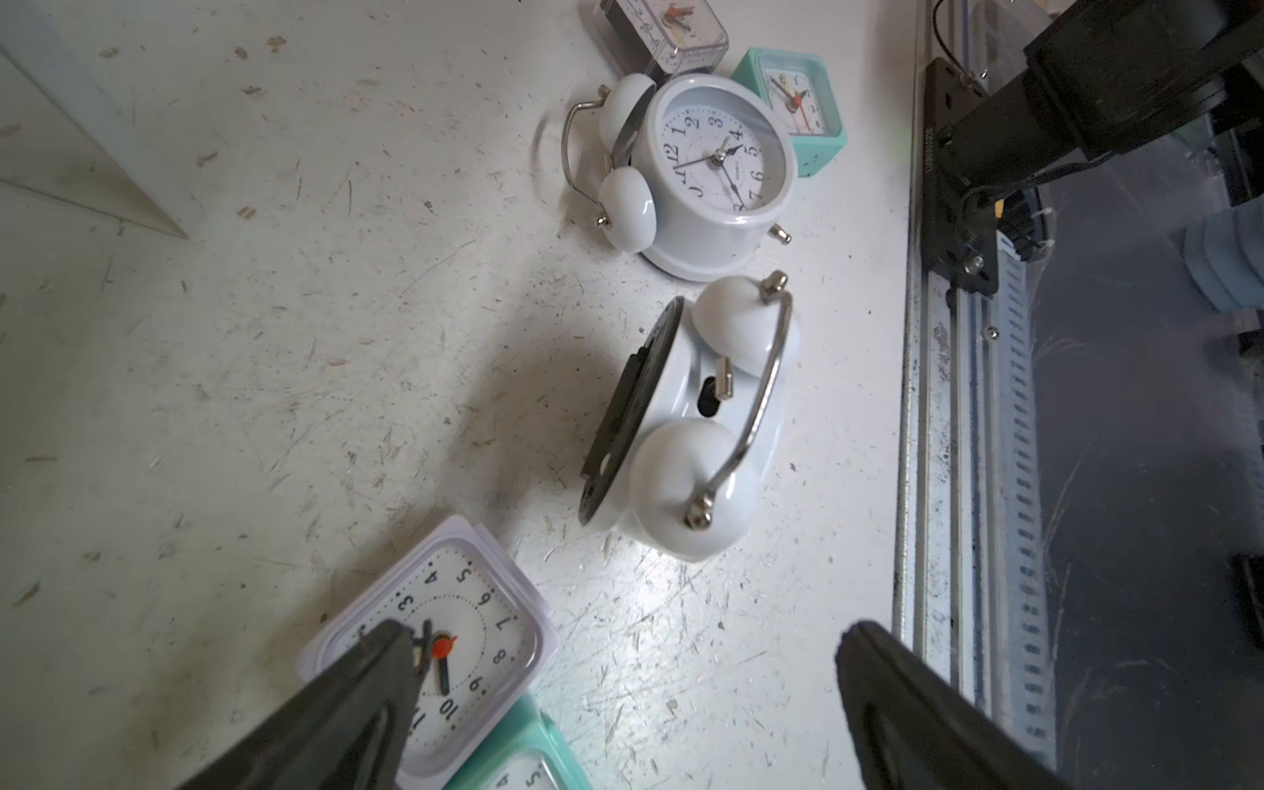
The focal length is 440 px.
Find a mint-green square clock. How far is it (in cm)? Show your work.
Location: (787, 78)
Endpoints: (762, 48), (835, 154)
Size in pixels = √((835 − 762)² + (154 − 48)²) = 129 px
Real size ≈ 7.3 cm
Distance = focal length × real size / size in pixels = 440 × 7.3 / 129 = 24.9 cm
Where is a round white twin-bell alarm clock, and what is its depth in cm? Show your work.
Location: (678, 462)
Endpoints: (648, 544), (747, 277)
Size in pixels = √((747 − 648)² + (544 − 277)²) = 285 px
Real size ≈ 7.8 cm
Distance = focal length × real size / size in pixels = 440 × 7.8 / 285 = 12.0 cm
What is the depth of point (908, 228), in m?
0.322
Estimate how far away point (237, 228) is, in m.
0.169
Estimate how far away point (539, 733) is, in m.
0.149
